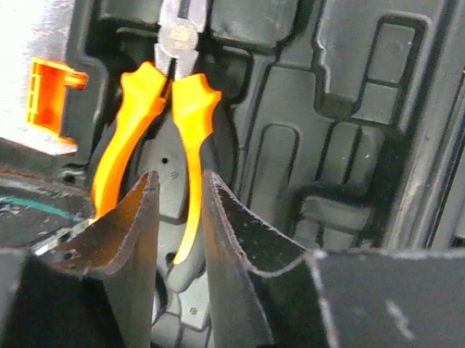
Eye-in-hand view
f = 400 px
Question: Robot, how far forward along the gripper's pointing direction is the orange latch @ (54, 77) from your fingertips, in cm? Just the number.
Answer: 7.0

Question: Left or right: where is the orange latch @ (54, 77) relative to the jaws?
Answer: left

